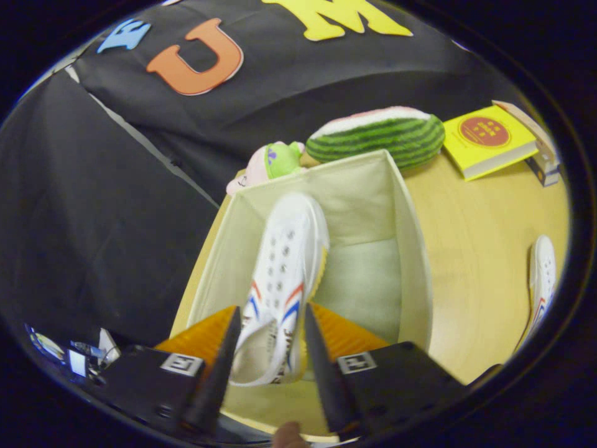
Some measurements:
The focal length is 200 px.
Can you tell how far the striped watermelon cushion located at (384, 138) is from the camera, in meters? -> approx. 0.294 meters
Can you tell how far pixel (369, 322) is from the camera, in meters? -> approx. 0.224 meters
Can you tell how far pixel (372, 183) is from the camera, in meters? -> approx. 0.208 meters
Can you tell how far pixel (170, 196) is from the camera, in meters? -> approx. 0.741 meters
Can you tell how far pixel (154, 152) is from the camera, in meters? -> approx. 0.670 meters
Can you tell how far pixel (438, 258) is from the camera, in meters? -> approx. 0.227 meters
